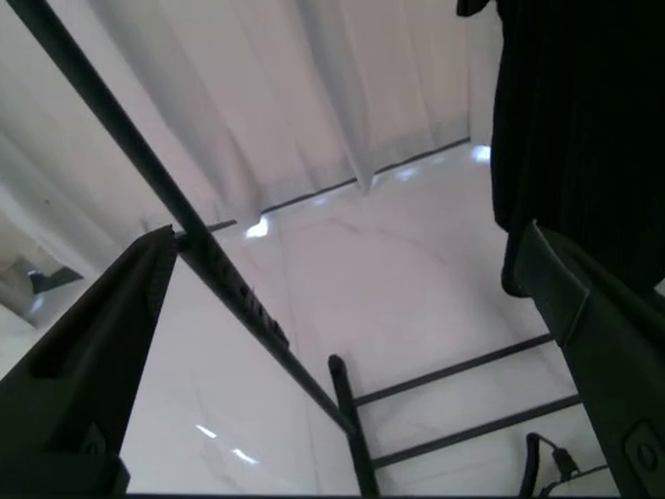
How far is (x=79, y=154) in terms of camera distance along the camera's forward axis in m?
1.237

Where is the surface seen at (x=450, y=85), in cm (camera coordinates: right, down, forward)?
(34.8, -48.2, 133.6)

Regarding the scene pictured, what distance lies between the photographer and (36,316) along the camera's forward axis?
1.542 metres

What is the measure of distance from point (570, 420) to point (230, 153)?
43.10 inches

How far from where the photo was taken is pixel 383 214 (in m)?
1.414

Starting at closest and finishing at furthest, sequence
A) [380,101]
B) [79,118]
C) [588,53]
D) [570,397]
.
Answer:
[588,53], [570,397], [79,118], [380,101]

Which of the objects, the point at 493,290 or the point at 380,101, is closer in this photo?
the point at 493,290

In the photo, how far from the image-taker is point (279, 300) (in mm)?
1325

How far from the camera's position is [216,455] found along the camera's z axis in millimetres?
1093

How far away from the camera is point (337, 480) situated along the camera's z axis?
99.3 cm

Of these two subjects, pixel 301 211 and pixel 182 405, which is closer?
pixel 182 405

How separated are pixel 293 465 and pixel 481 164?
1.019 meters

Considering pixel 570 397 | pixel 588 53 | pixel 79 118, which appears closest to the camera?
pixel 588 53

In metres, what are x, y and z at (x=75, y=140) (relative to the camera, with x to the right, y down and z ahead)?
(-0.703, -0.298, 1.198)

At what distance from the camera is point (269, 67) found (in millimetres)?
1160

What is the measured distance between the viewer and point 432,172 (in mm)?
1459

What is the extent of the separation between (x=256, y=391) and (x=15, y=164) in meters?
0.886

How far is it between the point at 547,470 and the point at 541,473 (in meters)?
0.014

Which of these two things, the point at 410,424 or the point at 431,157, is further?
the point at 431,157

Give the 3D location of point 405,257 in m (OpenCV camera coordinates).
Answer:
(0.208, 0.022, 1.296)

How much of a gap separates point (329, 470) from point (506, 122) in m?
0.828

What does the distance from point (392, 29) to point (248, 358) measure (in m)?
0.954

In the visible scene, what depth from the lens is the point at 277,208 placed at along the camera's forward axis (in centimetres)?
153.8
